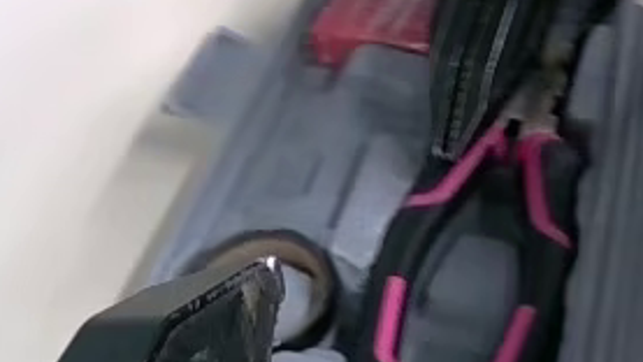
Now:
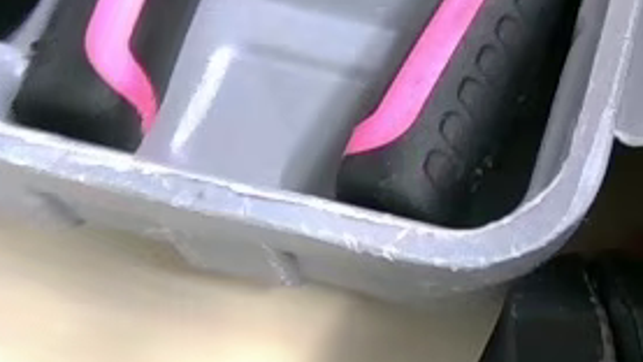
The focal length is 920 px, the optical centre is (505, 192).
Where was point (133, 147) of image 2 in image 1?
out of view
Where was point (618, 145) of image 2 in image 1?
out of view
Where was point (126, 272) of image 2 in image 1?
out of view
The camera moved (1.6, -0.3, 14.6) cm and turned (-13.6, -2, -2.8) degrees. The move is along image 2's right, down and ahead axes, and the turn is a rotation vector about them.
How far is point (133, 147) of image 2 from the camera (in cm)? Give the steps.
In image 1: out of view, so can't triangulate
Depth ≈ 9.3 cm
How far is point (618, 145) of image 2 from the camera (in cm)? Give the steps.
In image 1: out of view, so can't triangulate
Depth ≈ 8.5 cm
